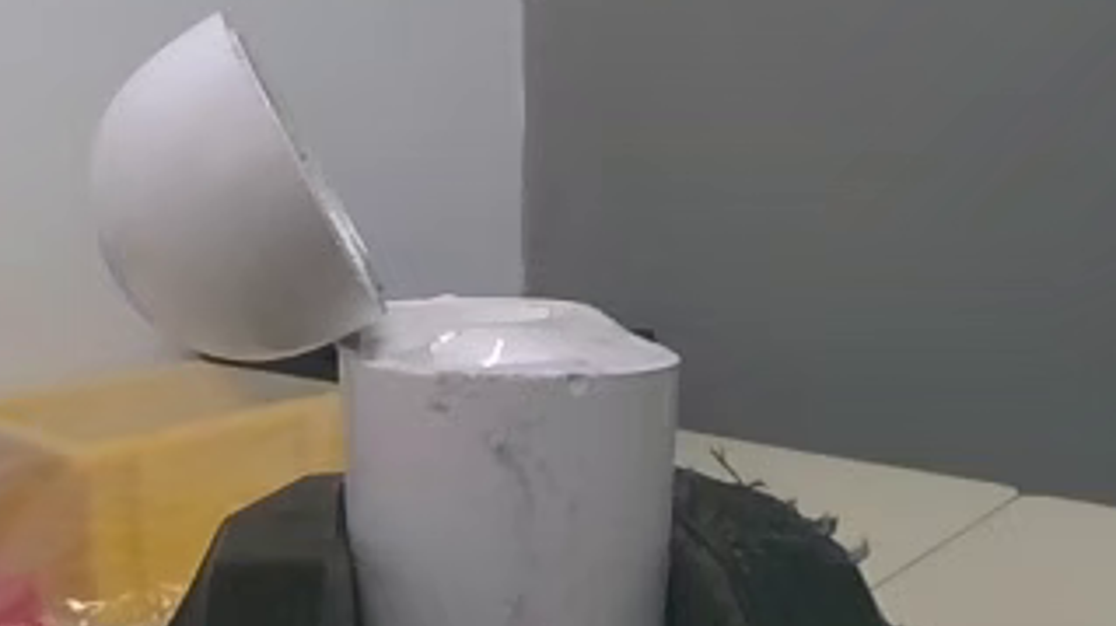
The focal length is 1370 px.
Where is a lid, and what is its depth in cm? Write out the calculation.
Position in the image: (225, 239)
Endpoints: (130, 82), (294, 350)
Size in the image = √((294 − 130)² + (350 − 82)²) = 314 px
Actual size ≈ 1.9 cm
Depth = focal length × actual size ÷ size in the image = 1370 × 1.9 ÷ 314 = 8.3 cm
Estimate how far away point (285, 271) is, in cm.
8.4
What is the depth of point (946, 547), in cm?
65.0
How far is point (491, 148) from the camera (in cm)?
97.1
